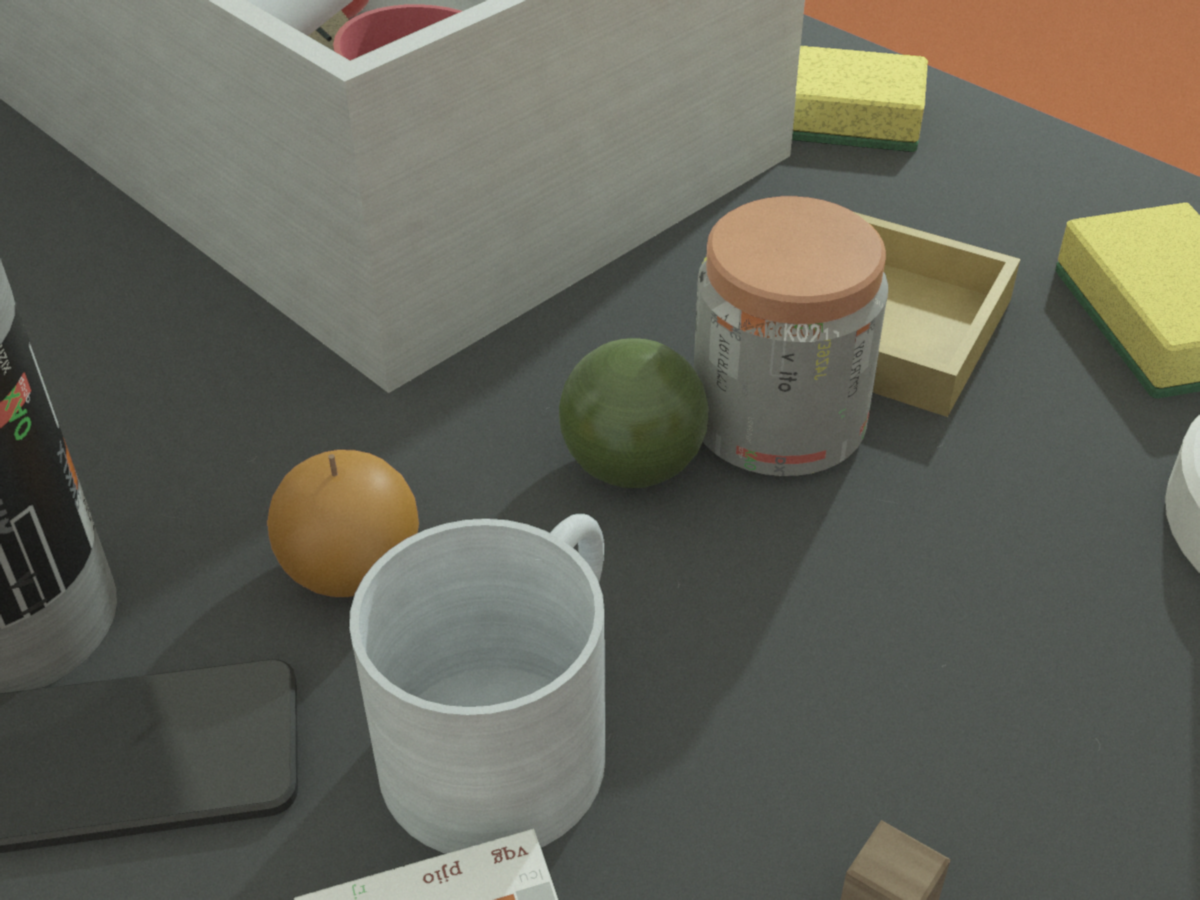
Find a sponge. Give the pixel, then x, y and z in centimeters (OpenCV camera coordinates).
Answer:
(859,99), at (15.1, -20.3, 85.9)

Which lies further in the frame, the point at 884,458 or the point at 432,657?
the point at 884,458

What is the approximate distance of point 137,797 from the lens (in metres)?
0.548

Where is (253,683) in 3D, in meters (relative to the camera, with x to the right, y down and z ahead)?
(-0.137, 0.092, 0.586)

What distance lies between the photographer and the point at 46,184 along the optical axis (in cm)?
85.7

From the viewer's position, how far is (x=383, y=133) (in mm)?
635

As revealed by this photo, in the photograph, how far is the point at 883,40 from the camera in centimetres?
284.4

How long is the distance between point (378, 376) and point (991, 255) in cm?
31.6

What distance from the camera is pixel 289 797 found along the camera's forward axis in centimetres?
55.0

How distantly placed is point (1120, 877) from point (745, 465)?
0.776ft

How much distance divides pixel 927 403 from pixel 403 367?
0.253m

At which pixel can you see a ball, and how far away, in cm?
(633,413), 62.8 cm

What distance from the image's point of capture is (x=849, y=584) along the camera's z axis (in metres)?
0.632

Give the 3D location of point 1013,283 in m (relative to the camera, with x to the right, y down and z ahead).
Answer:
(0.213, -0.086, 0.761)

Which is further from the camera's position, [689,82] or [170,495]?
[689,82]

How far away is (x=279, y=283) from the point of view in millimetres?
754

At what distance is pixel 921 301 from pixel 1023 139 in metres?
0.181

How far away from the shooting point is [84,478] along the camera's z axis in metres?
0.682
